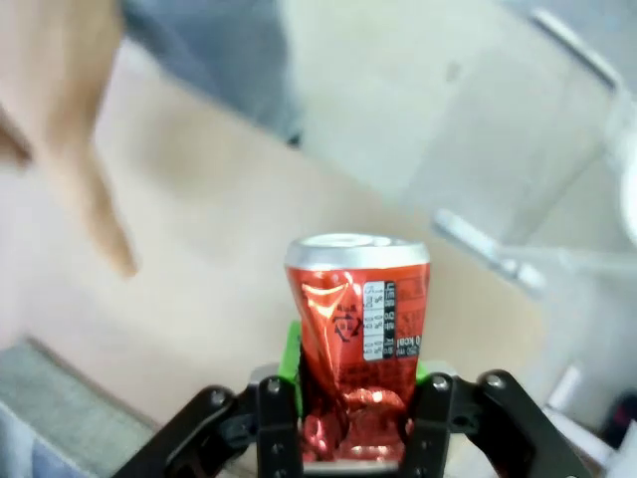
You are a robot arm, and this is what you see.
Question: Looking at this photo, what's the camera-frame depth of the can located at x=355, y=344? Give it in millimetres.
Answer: roughly 101 mm

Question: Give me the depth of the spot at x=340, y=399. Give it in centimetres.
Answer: roughly 10.3 cm

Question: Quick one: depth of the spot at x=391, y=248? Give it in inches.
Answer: roughly 4.0 in

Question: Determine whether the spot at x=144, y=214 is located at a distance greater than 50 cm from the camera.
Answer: no

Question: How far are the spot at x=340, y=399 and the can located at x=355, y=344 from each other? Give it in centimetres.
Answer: roughly 1.9 cm

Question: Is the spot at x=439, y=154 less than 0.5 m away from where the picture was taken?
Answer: no

